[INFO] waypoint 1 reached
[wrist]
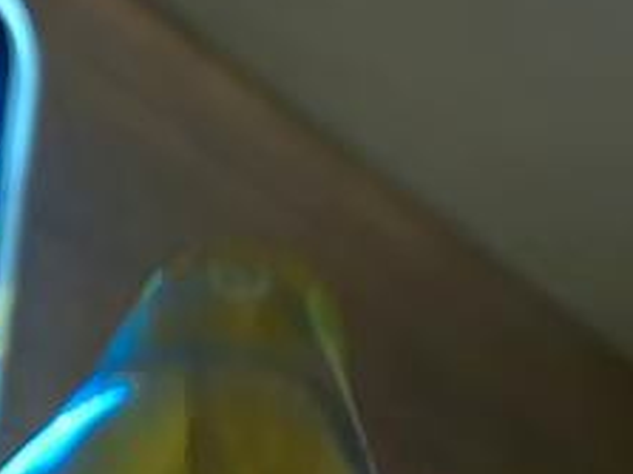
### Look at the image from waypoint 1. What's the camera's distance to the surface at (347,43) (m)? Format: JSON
{"answer_m": 0.346}

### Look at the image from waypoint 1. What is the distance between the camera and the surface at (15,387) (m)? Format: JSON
{"answer_m": 0.266}

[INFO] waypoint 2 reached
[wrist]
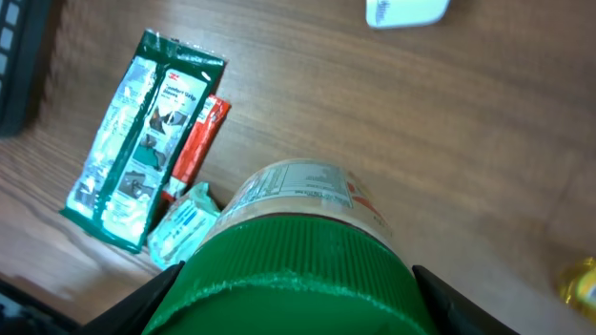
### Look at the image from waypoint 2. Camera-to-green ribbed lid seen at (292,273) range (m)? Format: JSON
{"answer_m": 0.061}

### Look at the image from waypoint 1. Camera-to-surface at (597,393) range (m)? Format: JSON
{"answer_m": 0.628}

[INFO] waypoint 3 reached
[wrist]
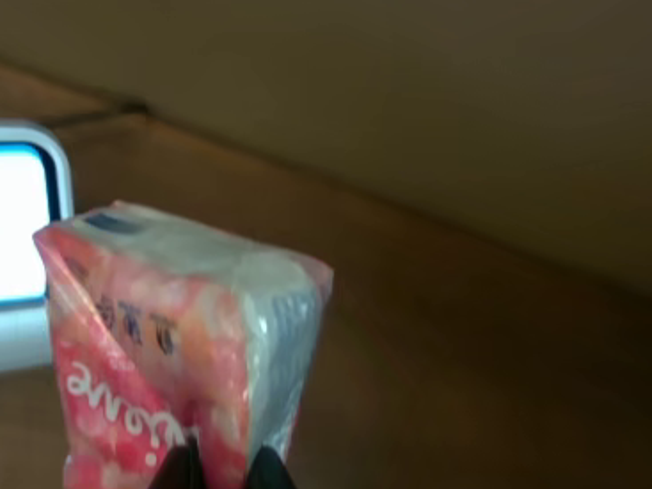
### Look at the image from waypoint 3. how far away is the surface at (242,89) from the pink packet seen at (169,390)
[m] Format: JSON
{"answer_m": 0.331}

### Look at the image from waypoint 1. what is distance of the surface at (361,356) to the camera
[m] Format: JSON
{"answer_m": 0.418}

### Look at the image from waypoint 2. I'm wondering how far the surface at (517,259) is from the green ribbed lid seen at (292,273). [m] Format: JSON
{"answer_m": 0.382}

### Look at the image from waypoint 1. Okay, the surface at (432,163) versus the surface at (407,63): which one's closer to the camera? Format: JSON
{"answer": "surface at (407,63)"}

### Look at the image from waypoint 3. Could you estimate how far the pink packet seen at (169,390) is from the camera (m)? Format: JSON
{"answer_m": 0.085}

